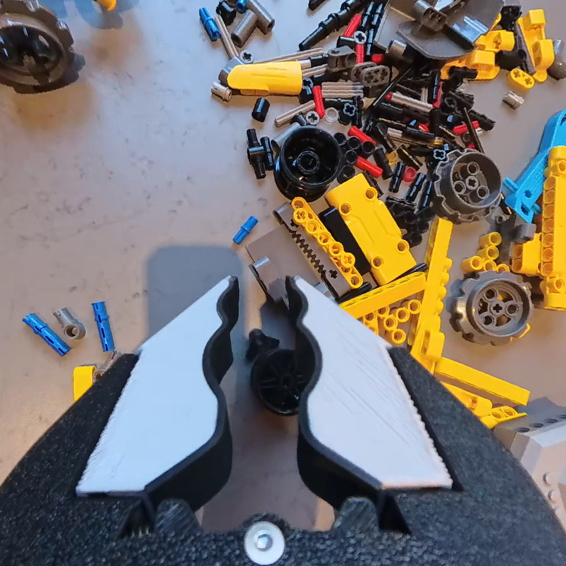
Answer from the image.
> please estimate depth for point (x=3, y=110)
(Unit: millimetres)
Seen from the camera, point (x=3, y=110) lies at a depth of 172 mm.
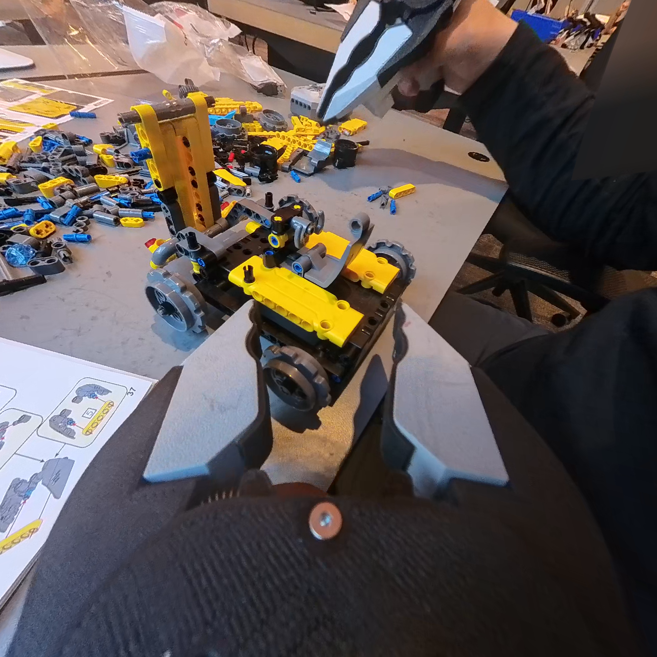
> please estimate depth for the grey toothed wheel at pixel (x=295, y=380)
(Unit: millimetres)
Seen from the camera, the grey toothed wheel at pixel (x=295, y=380) lies at a depth of 119 mm.
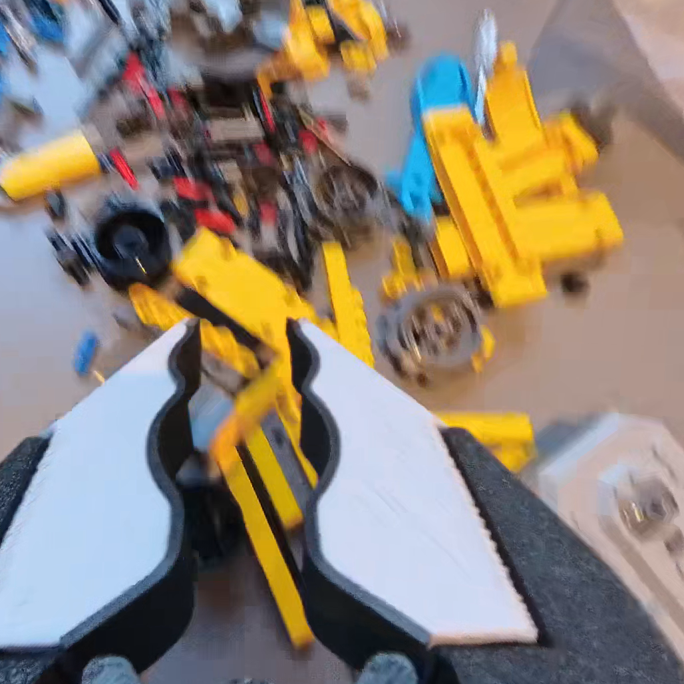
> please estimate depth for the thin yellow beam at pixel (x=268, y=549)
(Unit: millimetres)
Seen from the camera, the thin yellow beam at pixel (x=268, y=549) lies at a depth of 182 mm.
